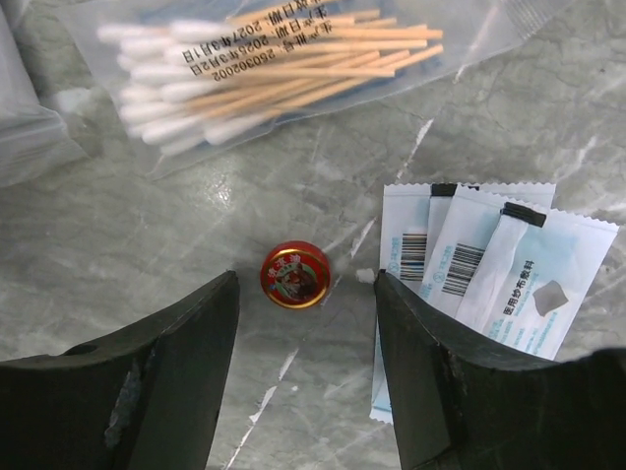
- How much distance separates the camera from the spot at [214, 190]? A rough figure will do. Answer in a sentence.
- Looking through the camera, the spot at [214, 190] is about 14 cm away.
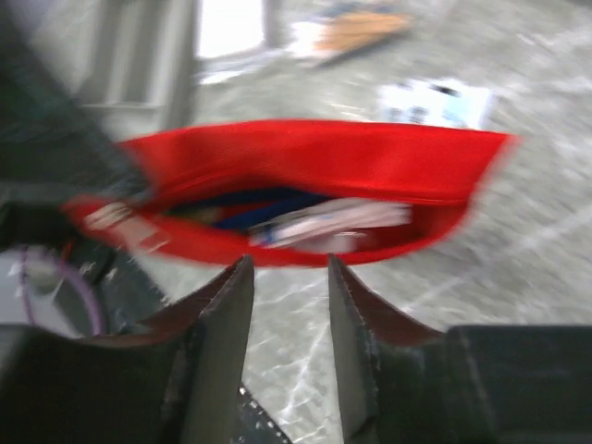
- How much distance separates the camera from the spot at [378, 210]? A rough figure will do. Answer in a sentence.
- Looking through the camera, the spot at [378, 210] is about 19 cm away.
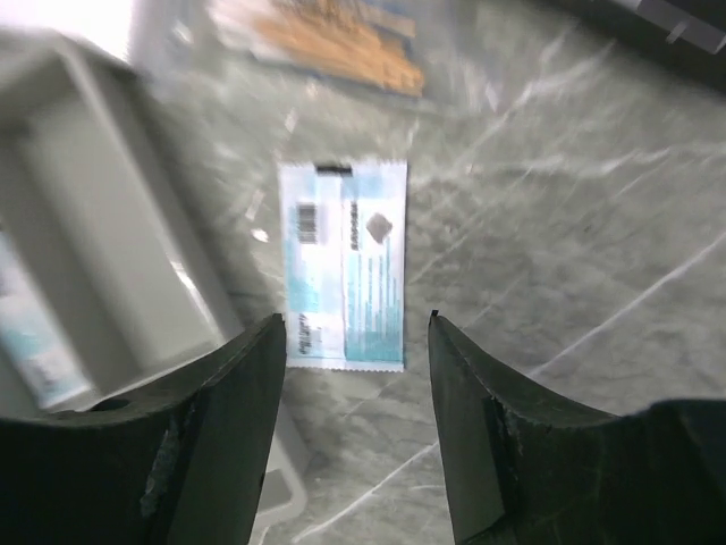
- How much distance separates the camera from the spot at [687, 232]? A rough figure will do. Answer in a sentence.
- Looking through the camera, the spot at [687, 232] is about 20 cm away.
